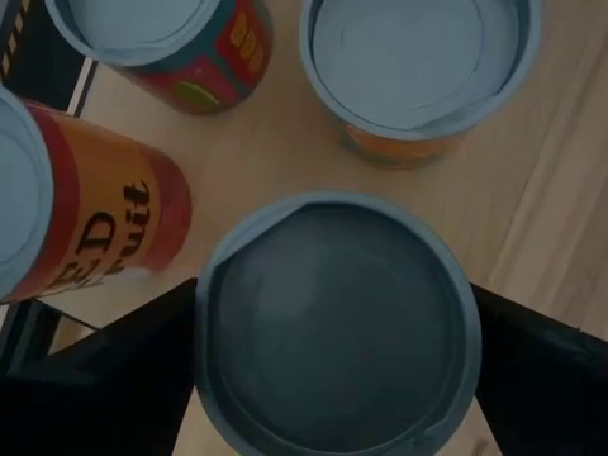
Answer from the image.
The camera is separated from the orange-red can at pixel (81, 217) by 0.108 meters.
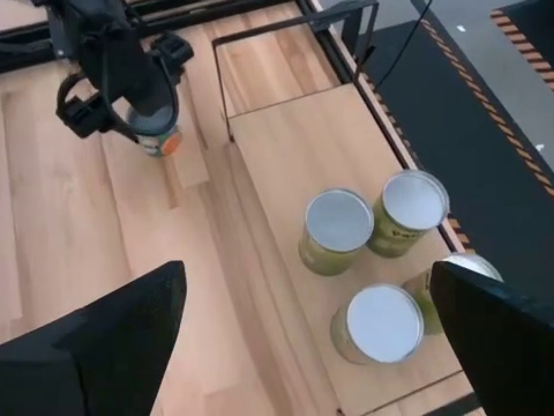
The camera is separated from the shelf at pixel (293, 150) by 0.517 meters.
